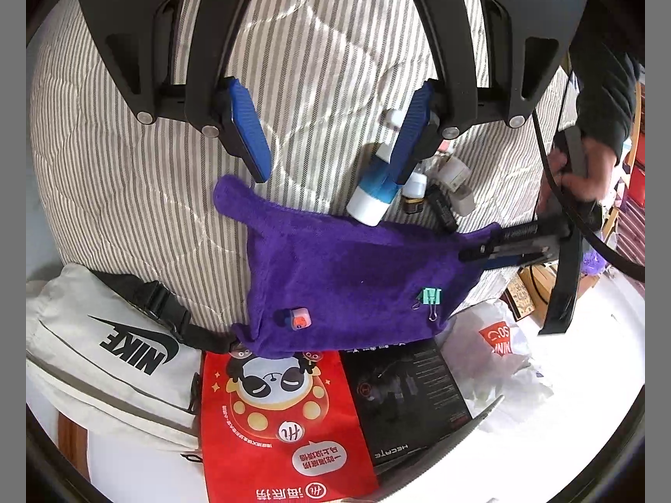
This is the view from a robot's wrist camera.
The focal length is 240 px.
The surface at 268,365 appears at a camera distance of 32.0 centimeters.
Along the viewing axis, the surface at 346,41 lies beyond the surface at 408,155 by 5.6 centimeters.
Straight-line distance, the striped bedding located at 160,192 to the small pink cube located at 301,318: 22.8 centimeters.
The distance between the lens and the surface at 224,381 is 28.3 centimeters.
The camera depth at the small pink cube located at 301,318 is 30.1 centimeters.
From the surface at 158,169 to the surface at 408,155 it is 21.2 centimeters.
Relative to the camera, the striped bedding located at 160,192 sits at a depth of 18.7 centimeters.
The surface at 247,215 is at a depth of 18.9 centimeters.
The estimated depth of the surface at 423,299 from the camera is 34.6 centimeters.
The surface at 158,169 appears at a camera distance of 17.3 centimeters.
